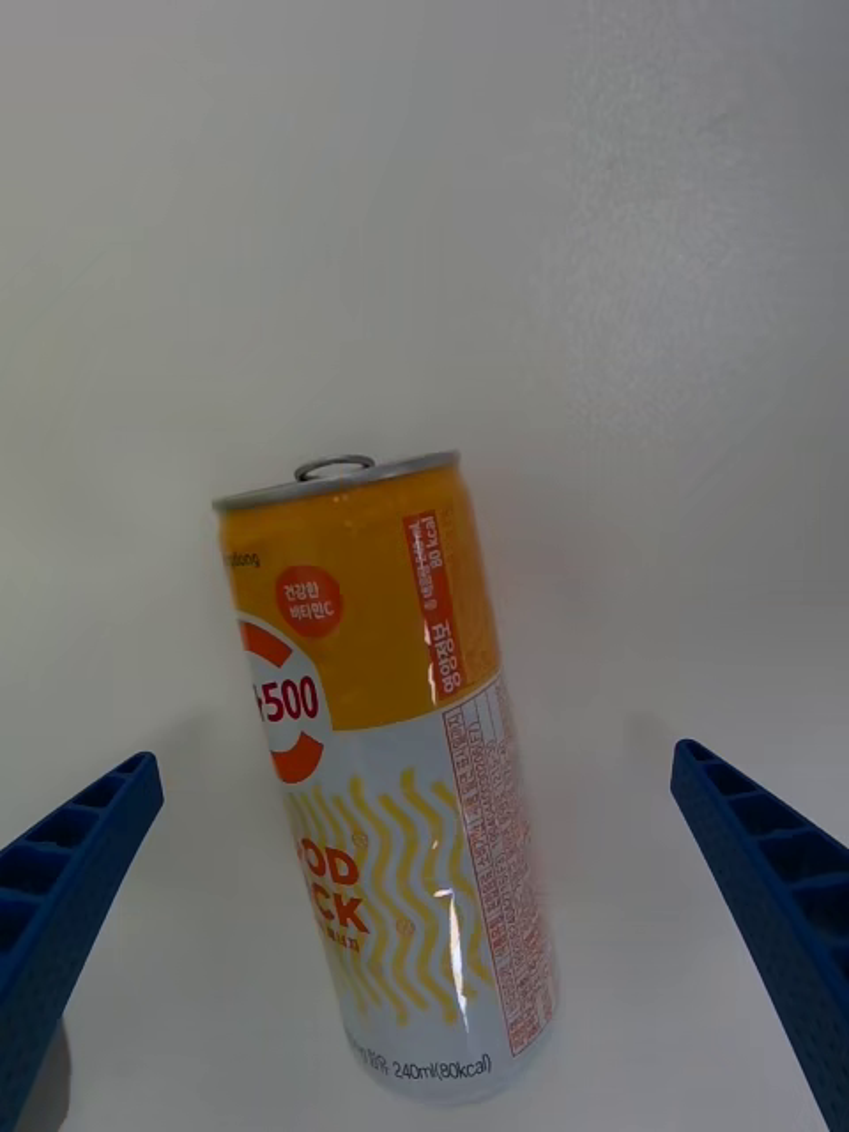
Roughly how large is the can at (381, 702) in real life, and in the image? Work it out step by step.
True size ~ 14.3 cm
Opposite edges: (333, 461), (461, 1101)
Apparent size = sqrt((461 - 333)**2 + (1101 - 461)**2) = 653 px
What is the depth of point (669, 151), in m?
0.141
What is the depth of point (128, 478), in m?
0.184
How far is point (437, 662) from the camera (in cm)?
12.9
